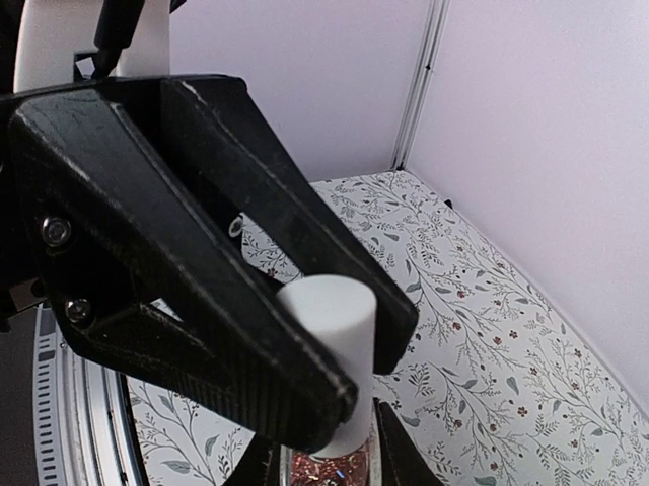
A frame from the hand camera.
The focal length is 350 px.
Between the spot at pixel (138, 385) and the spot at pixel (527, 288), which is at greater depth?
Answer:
That's the spot at pixel (527, 288).
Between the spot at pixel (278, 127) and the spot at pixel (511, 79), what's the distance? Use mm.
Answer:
Estimated: 500 millimetres.
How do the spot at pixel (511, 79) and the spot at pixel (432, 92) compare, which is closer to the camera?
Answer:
It looks like the spot at pixel (511, 79) is nearer.
